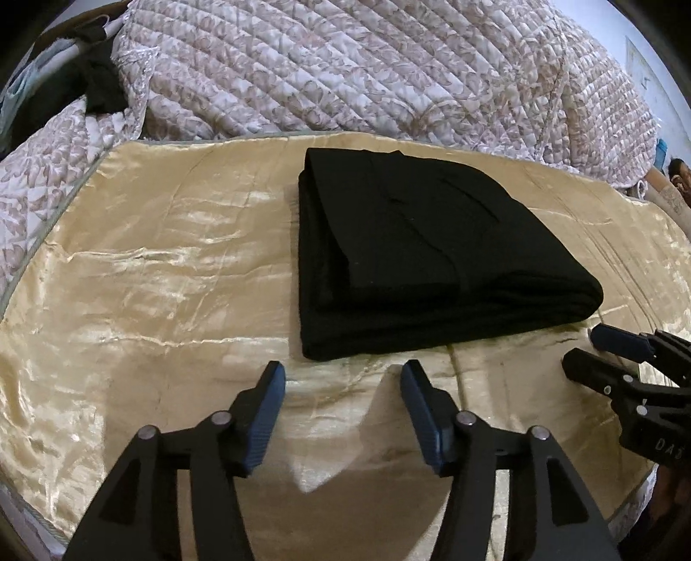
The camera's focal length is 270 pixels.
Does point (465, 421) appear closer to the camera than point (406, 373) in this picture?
Yes.
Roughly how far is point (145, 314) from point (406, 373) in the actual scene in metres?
roughly 0.161 m
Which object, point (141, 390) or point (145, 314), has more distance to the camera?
I'd go with point (145, 314).
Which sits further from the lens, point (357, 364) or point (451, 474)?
Point (357, 364) is the farther one.
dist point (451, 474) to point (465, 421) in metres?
~0.018 m
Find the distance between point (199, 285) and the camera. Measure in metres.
Maybe 0.162 m.
